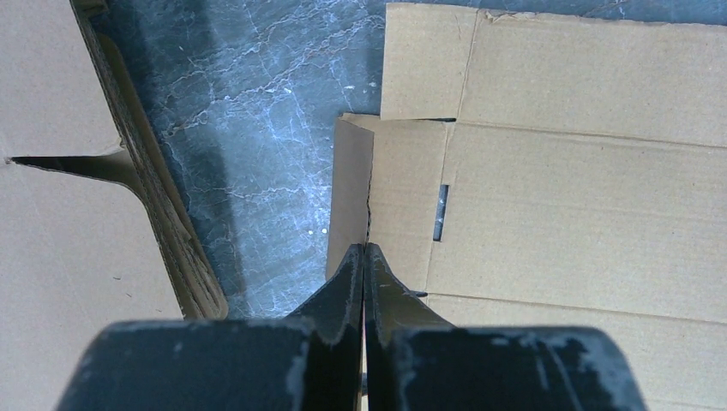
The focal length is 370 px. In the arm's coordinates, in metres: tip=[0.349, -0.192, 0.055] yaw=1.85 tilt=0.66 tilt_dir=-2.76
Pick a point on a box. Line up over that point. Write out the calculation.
Box: pixel (549, 128)
Spot straight below the gripper: (371, 225)
Gap right in the image ~ 0.083 m
Gap up in the image ~ 0.048 m
Image right, in the arm's axes = (cos(yaw), sin(yaw)) = (cos(1.85), sin(1.85)) = (-0.276, 0.961)
Image up, in the arm's axes = (-sin(yaw), cos(yaw)) = (-0.961, -0.276)
Move = gap right * image right + gap up * image up = 0.083 * (-0.276, 0.961) + 0.048 * (-0.961, -0.276) = (-0.069, 0.067) m
New position = tip + move = (0.349, -0.192) + (-0.069, 0.067) = (0.280, -0.125) m
Distance to move = sqrt((-0.069)**2 + 0.067**2) = 0.096 m
Lined up before moving (within 0.02 m)? 0.096 >= 0.02, so no
